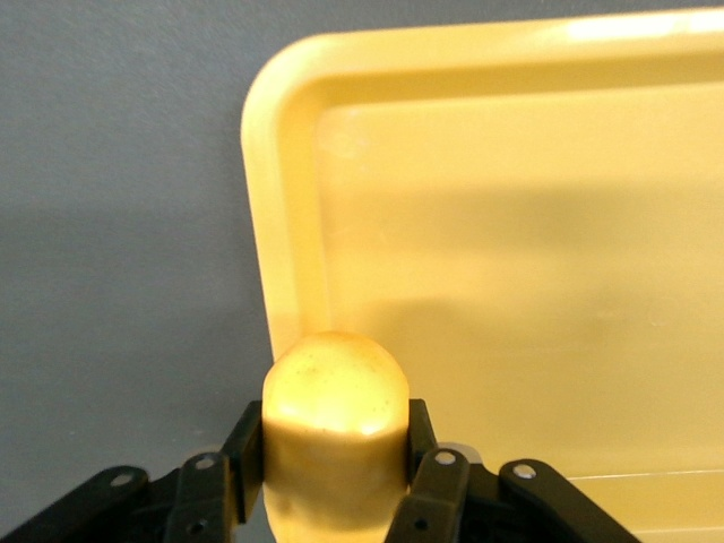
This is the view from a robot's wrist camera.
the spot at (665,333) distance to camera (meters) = 0.222
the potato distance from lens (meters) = 0.131
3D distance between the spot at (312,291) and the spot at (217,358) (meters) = 0.070
